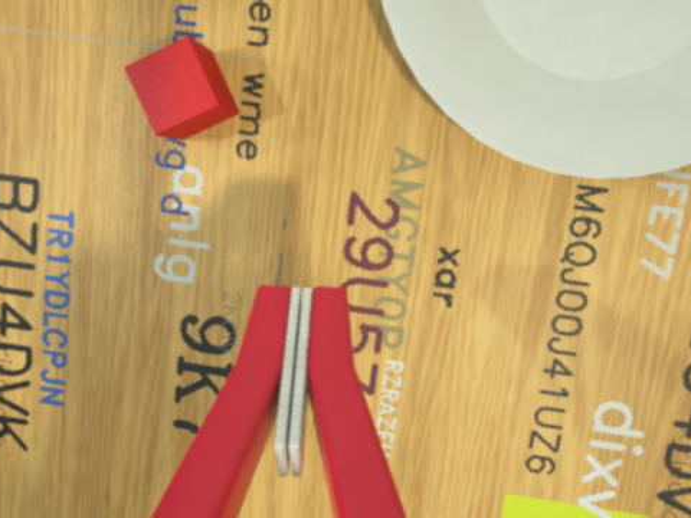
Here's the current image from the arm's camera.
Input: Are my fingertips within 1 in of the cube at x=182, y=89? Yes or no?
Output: No
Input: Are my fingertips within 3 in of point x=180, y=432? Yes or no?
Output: No
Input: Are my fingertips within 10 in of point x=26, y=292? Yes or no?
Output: Yes
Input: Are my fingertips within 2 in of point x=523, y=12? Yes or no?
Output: No
